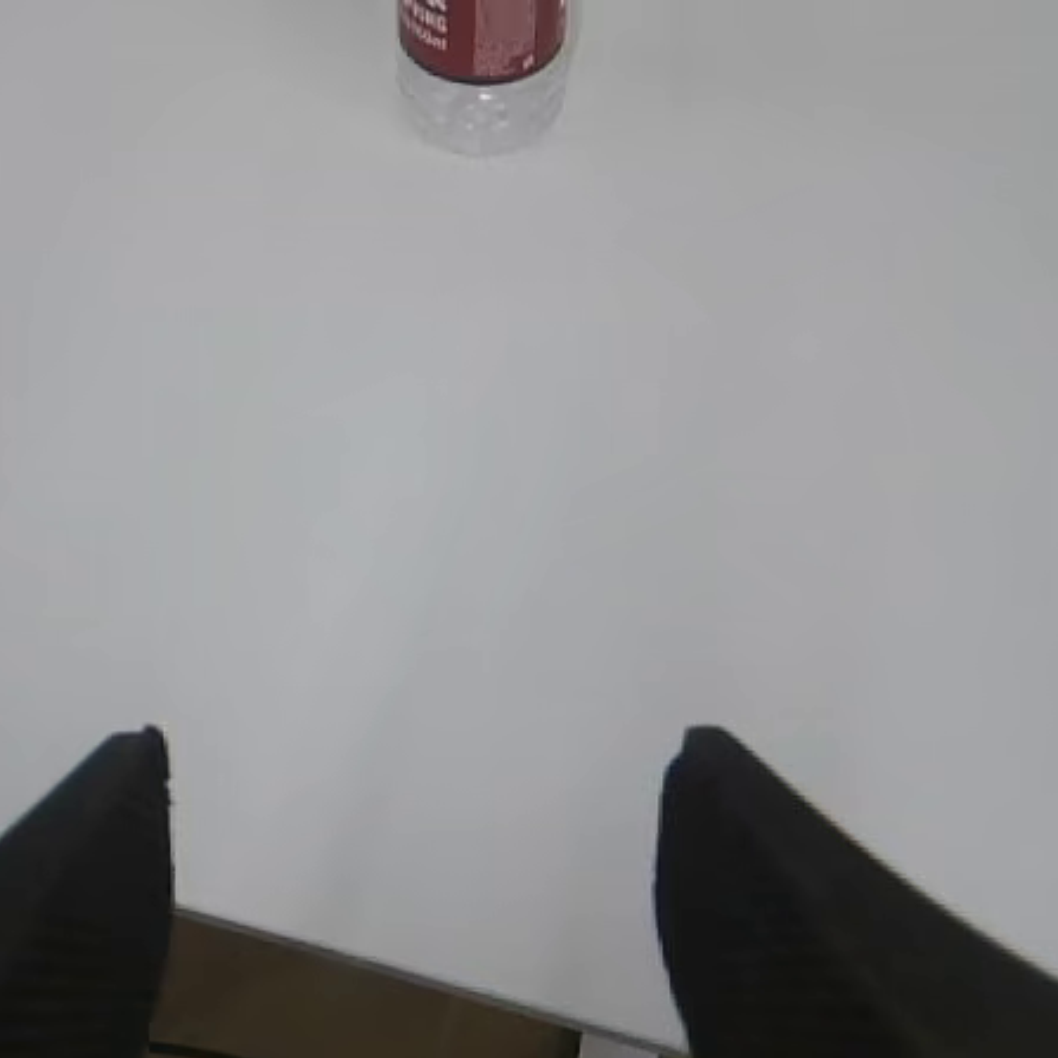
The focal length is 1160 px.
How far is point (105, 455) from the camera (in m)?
0.387
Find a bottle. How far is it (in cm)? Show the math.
Location: (479, 60)
Edges: (398, 78), (564, 78)
Apparent span = 564 − 398 = 166 px
Real span ≈ 6.2 cm
Depth = focal length × real span ÷ apparent span = 1160 × 6.2 ÷ 166 = 43.3 cm
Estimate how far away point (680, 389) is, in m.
0.398
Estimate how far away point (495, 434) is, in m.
0.390
